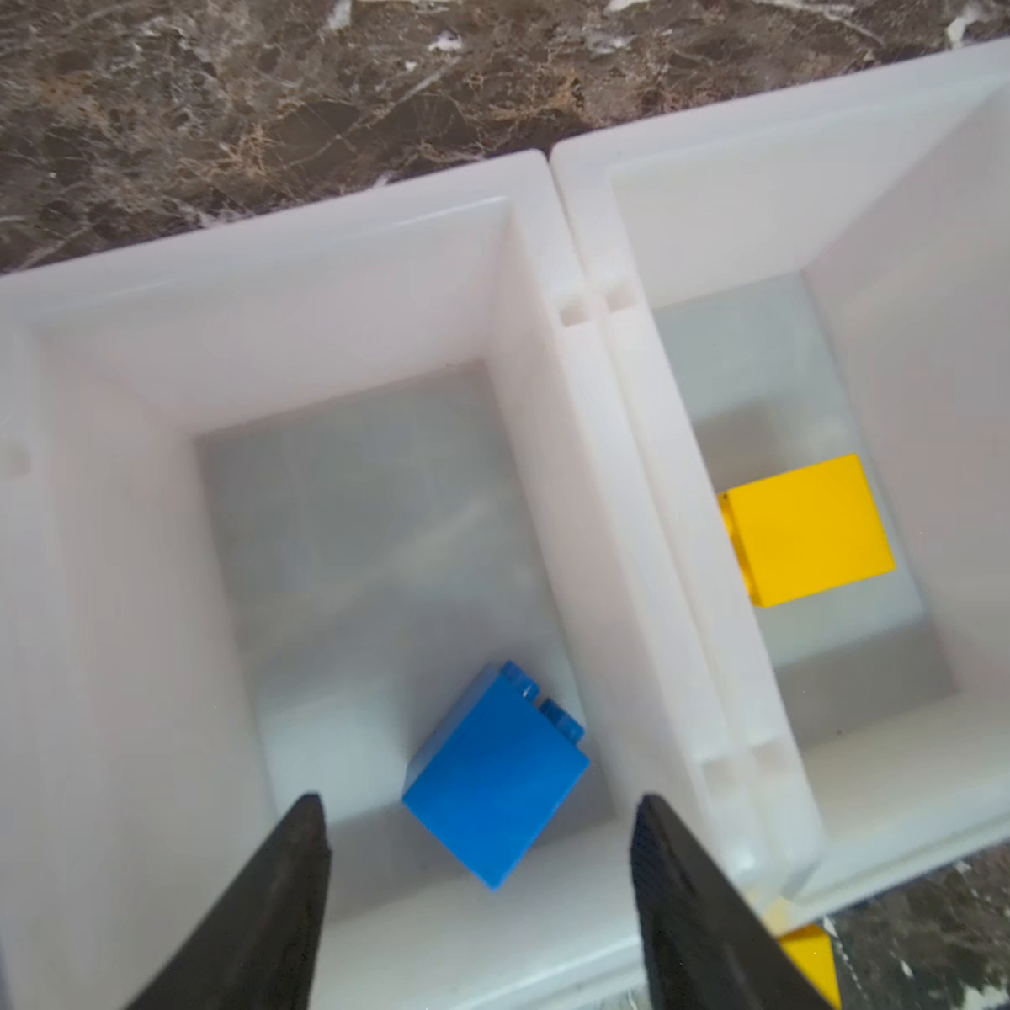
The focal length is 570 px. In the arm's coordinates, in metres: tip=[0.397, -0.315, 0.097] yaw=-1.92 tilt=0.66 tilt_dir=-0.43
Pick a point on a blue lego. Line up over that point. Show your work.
Blue lego: at (494, 769)
Going straight down, the gripper lands at: (459, 759)
Gap right in the picture: about 0.009 m
Gap up in the picture: about -0.002 m
Picture right, in the arm's axes = (cos(yaw), sin(yaw)) = (cos(-1.92), sin(-1.92)) = (-0.342, -0.940)
Picture up, in the arm's axes = (-sin(yaw), cos(yaw)) = (0.940, -0.342)
Move = gap right * picture right + gap up * picture up = 0.009 * (-0.342, -0.940) + (-0.002) * (0.940, -0.342) = (-0.005, -0.008) m
Target = tip + move = (0.397, -0.315) + (-0.005, -0.008) = (0.392, -0.323) m
Distance to move = sqrt((-0.005)^2 + (-0.008)^2) = 0.009 m
Lined up already (within 0.02 m)? 0.009 < 0.02, so yes
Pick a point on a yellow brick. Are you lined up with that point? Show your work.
Yellow brick: at (803, 520)
Going straight down, the gripper lands at: (459, 759)
Gap right in the picture: about 0.095 m
Gap up in the picture: about 0.057 m
Picture right, in the arm's axes = (cos(yaw), sin(yaw)) = (cos(-1.92), sin(-1.92)) = (-0.342, -0.940)
Picture up, in the arm's axes = (-sin(yaw), cos(yaw)) = (0.940, -0.342)
Move = gap right * picture right + gap up * picture up = 0.095 * (-0.342, -0.940) + 0.057 * (0.940, -0.342) = (0.021, -0.109) m
Target = tip + move = (0.397, -0.315) + (0.021, -0.109) = (0.418, -0.424) m
Distance to move = sqrt(0.021^2 + (-0.109)^2) = 0.111 m
Lined up (within 0.02 m)? 0.111 >= 0.02, so no
